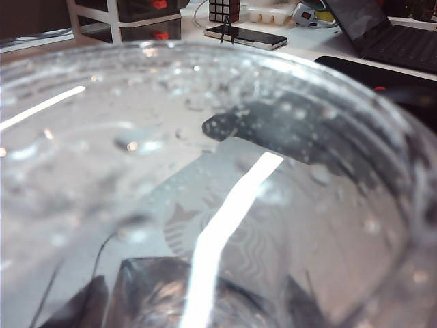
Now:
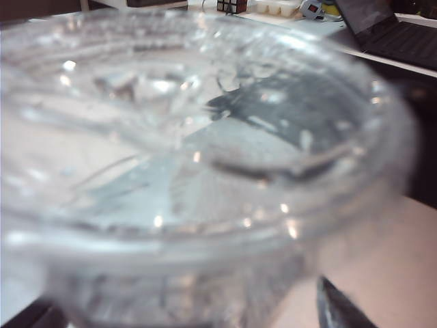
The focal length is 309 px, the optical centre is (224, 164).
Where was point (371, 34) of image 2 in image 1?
[366, 39]
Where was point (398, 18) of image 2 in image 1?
[391, 22]
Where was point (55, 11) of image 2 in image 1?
[43, 29]
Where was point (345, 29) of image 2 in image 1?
[340, 35]
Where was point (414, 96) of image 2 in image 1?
[422, 102]
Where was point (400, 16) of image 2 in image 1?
[393, 20]
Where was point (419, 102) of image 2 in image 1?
[427, 107]
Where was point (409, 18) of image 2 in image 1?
[402, 22]
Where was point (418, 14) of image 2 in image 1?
[411, 16]
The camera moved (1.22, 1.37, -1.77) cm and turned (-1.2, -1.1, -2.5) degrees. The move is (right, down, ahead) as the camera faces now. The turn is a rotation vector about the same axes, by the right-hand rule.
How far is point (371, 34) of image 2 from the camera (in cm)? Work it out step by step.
Match in image 1: (366, 39)
Lens distortion: small
With the camera's turn undone = (366, 39) rotated by (1.2, 1.1, 2.5) degrees = (380, 37)
Shift in x = 380 - 371 = 9 px, too small to triangulate
Depth by eye: about 63.3 cm
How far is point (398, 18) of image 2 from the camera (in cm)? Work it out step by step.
Match in image 1: (391, 22)
Lens distortion: small
With the camera's turn undone = (391, 22) rotated by (1.2, 1.1, 2.5) degrees = (407, 20)
Shift in x = 407 - 398 = 9 px, too small to triangulate
Depth by eye: about 78.9 cm
